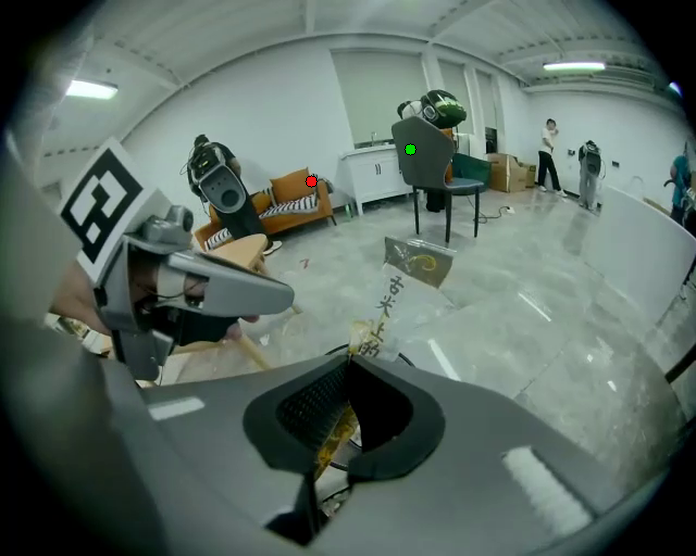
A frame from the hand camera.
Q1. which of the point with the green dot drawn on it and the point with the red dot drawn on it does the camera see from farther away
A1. The point with the red dot drawn on it

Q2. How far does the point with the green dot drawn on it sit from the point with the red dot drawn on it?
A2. 1478 mm

